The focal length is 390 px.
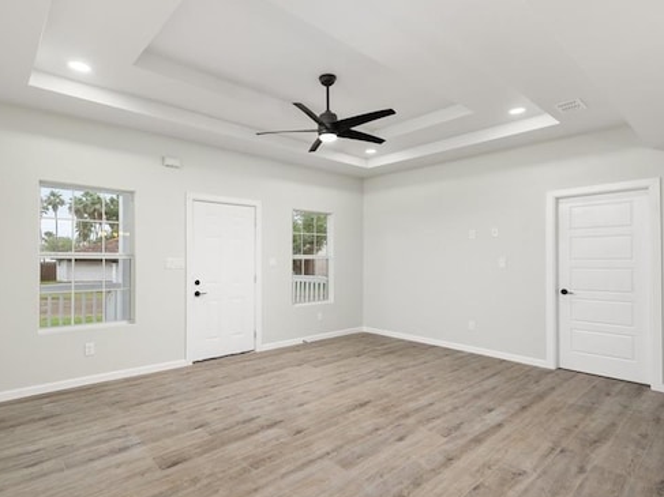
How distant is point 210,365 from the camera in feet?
15.1

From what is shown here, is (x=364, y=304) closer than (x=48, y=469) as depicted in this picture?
No

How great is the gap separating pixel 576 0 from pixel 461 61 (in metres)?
1.23

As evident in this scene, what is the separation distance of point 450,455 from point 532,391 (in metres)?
1.75

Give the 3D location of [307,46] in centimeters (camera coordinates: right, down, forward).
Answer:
(-20, -159, 315)

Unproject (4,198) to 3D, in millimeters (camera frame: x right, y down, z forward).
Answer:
(-2966, -454, 3452)

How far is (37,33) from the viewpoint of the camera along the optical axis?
2.45 m

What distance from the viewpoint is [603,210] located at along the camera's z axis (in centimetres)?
450

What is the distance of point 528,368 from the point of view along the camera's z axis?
474cm

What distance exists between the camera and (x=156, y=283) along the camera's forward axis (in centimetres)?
439

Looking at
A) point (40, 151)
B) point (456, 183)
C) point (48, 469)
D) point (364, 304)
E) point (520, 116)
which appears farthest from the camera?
point (364, 304)

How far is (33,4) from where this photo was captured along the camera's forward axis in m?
2.17

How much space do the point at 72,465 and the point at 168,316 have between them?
7.20ft

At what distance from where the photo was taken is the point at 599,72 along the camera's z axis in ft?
8.73

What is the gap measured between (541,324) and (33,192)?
18.5 feet

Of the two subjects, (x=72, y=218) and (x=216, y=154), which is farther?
(x=216, y=154)

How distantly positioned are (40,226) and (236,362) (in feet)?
8.30

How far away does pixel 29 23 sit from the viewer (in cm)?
234

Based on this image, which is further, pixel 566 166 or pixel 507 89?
pixel 566 166

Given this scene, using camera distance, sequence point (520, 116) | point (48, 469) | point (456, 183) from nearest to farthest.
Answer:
point (48, 469)
point (520, 116)
point (456, 183)

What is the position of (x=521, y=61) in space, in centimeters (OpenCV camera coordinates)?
(137, -135, 296)

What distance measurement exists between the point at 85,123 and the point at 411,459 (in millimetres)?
4252

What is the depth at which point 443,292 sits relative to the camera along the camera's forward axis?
5760 mm
